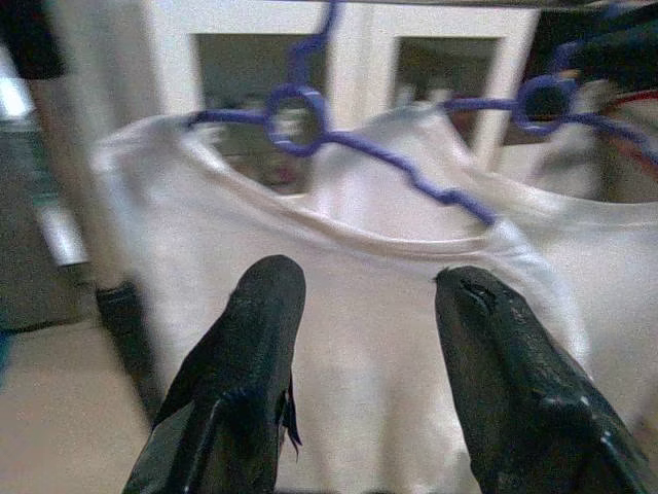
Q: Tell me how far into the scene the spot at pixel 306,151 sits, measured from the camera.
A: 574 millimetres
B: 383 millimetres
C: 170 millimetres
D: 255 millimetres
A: D
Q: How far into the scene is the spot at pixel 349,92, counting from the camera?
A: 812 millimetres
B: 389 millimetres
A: A
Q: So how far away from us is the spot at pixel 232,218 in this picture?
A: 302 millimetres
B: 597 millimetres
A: A
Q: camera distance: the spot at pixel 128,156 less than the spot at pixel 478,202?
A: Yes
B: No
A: A
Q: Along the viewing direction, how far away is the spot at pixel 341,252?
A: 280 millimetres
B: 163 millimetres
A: A
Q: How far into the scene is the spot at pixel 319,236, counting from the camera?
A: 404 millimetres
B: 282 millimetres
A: B
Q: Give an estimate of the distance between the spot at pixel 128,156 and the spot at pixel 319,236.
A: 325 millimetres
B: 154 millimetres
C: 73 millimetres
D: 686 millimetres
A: B
